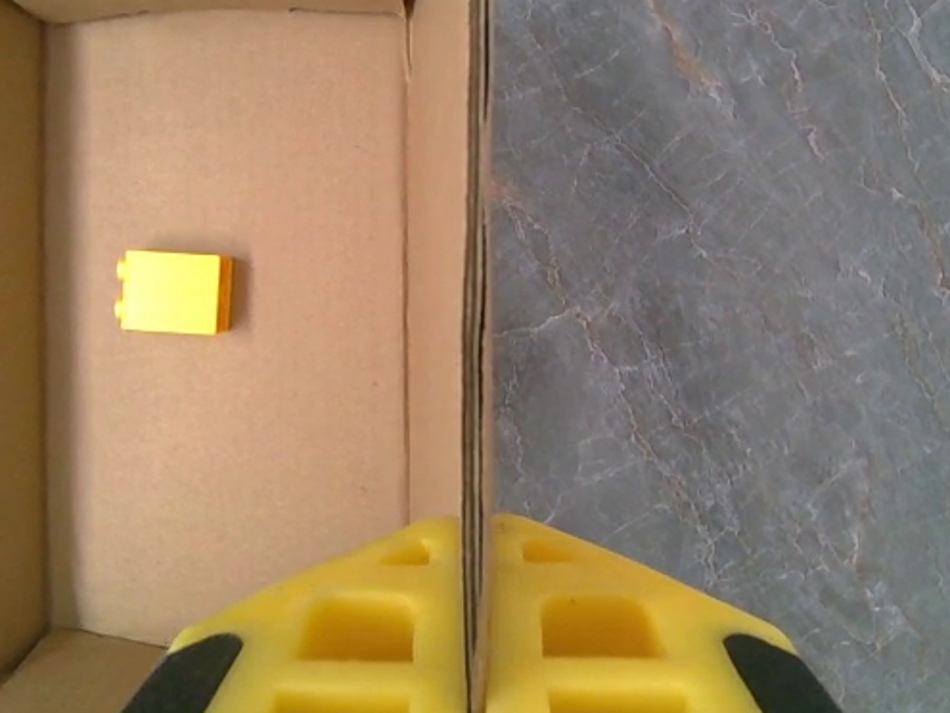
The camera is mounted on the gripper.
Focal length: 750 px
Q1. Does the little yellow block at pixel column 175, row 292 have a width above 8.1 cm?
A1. No.

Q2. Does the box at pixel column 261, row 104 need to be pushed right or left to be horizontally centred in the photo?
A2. Right.

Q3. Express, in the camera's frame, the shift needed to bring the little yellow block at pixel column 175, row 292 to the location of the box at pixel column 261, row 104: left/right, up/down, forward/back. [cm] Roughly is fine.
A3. 3 cm to the right, 8 cm up, 1 cm forward.

